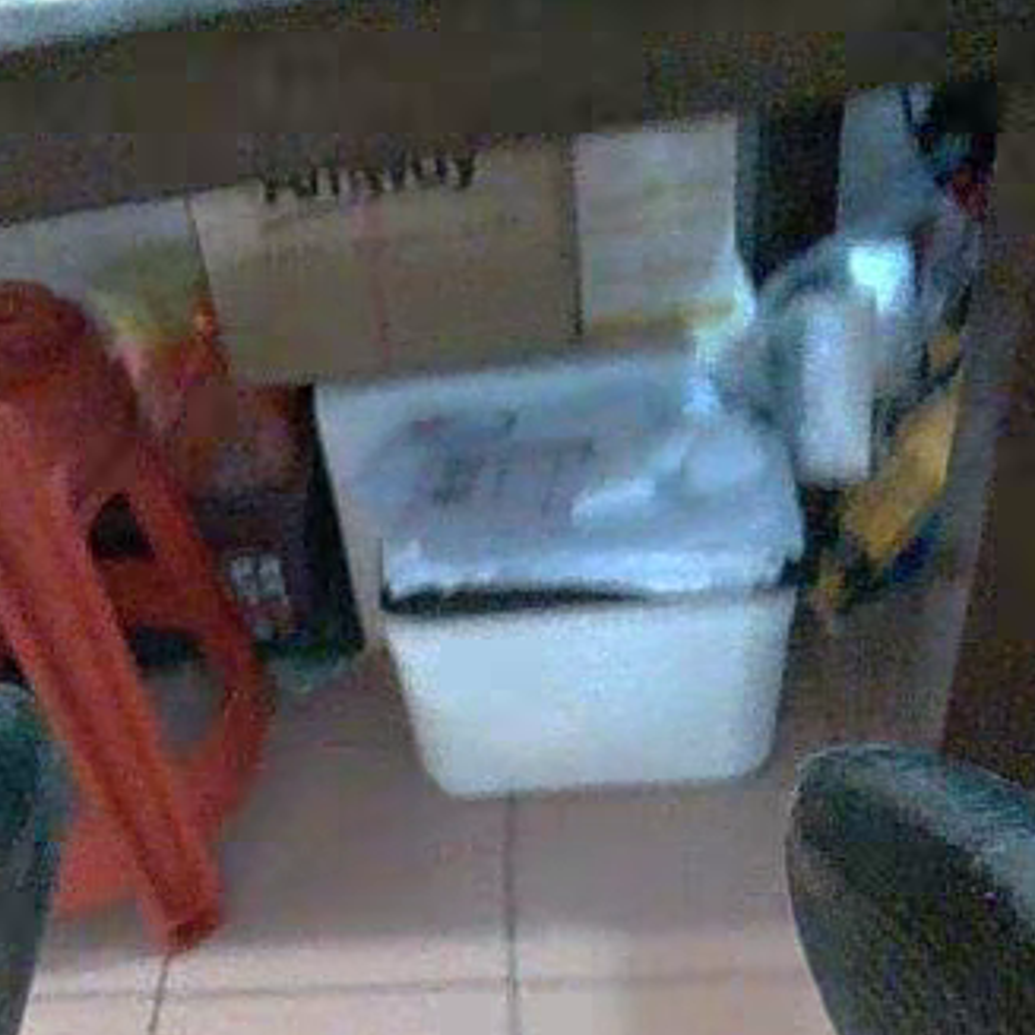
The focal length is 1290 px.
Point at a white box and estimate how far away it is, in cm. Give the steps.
Location: (659, 691)
Endpoints: (411, 707), (780, 682)
Size in pixels = √((780 − 411)² + (707 − 682)²) = 370 px
Actual size ≈ 28.6 cm
Depth = focal length × actual size / size in pixels = 1290 × 28.6 / 370 = 99.7 cm
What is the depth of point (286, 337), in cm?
109.8
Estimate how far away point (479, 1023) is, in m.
0.951
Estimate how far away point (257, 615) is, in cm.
126.2
